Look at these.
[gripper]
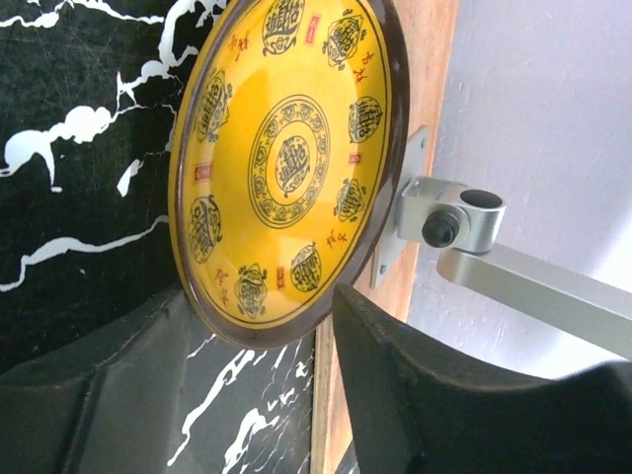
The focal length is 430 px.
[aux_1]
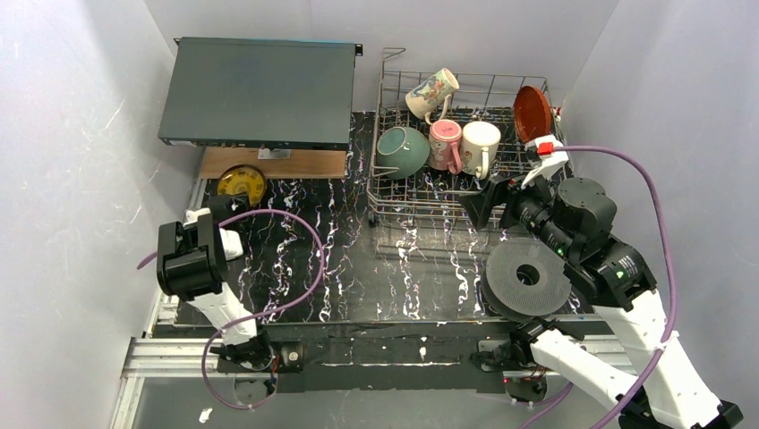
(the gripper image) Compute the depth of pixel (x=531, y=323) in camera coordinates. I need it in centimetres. About 51.9 cm.
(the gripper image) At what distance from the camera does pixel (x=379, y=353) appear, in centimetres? About 9.2 cm.
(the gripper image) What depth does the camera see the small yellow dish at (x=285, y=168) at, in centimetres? About 17.0 cm.
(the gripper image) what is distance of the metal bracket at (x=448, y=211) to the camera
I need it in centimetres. About 30.7 cm.
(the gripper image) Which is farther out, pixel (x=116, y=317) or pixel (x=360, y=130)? Pixel (x=360, y=130).
